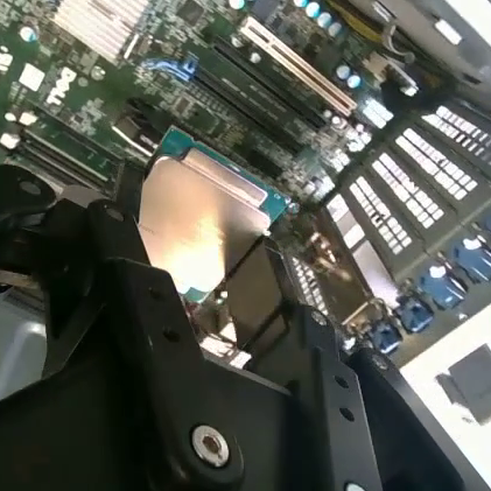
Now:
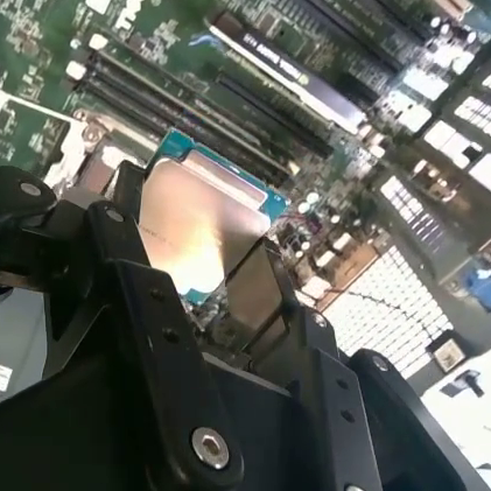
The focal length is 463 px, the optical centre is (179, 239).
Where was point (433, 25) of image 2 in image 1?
[326, 115]
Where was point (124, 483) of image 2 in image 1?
on the gripper
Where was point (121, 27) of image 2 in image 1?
[52, 102]
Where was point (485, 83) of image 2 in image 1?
[373, 167]
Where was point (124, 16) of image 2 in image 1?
[54, 94]
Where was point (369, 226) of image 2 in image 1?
hidden
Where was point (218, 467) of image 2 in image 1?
on the gripper
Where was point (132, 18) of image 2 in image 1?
[61, 95]
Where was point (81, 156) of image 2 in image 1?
hidden
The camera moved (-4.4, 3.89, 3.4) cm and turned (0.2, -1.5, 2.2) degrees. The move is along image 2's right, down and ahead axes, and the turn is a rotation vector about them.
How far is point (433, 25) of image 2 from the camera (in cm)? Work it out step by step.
In image 1: (326, 115)
Lens distortion: small
With the camera's turn undone = (326, 115) rotated by (-0.2, 1.5, -2.2) degrees = (334, 110)
Disparity in x = 334 − 433 = -99 px
Pixels from centre = 334 − 179 = 155 px
Depth = (focal length × move right − pixels from centre × move ahead) ÷ disparity = (463 × (-4.4) − 155 × 3.4) ÷ (-99) = (-2037.2 − 527) ÷ (-99) = -2564.2 ÷ (-99) = 25.9 cm
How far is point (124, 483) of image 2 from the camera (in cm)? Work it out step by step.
In image 1: it moves with the camera, so can't triangulate
Estimated depth ≈ 6.1 cm
